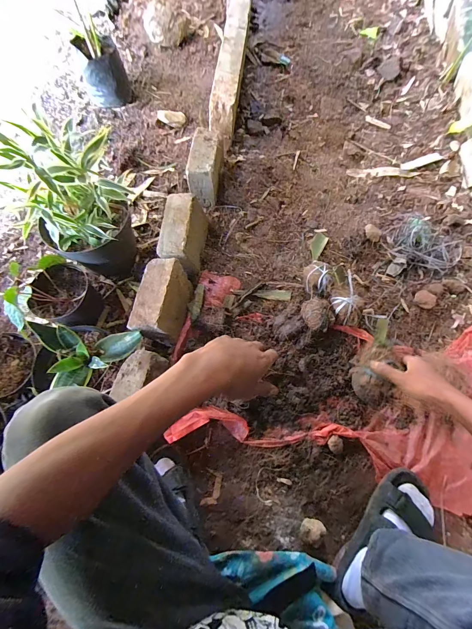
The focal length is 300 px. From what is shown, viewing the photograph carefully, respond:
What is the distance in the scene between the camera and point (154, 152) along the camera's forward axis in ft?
3.424

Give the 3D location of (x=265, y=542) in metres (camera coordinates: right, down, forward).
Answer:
(0.060, 0.467, 0.607)

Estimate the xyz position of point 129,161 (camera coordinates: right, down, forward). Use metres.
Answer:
(-0.358, -0.516, 1.002)

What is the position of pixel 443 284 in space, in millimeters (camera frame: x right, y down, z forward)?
(566, -82, 808)

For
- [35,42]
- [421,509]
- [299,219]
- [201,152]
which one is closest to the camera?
[421,509]

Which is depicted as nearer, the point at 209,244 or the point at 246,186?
the point at 209,244

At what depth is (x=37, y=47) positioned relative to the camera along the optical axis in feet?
3.947

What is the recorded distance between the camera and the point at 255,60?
1169mm

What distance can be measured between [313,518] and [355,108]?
1303mm

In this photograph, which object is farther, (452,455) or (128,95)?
(128,95)

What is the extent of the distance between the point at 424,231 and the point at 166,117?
0.936m

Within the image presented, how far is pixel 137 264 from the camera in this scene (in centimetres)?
86.9

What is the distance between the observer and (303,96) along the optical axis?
3.635 feet

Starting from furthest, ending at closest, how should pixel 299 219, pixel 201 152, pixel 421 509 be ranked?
pixel 299 219 → pixel 201 152 → pixel 421 509

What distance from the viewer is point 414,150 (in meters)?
1.004

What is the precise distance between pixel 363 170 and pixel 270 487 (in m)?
0.986

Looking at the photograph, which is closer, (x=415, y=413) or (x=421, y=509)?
(x=421, y=509)

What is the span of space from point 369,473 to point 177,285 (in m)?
0.612

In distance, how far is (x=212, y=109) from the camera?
0.903 m

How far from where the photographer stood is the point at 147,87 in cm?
115.4

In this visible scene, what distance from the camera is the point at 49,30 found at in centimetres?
124.3

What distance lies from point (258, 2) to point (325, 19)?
1.086 ft

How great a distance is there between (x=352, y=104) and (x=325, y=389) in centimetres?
105.8
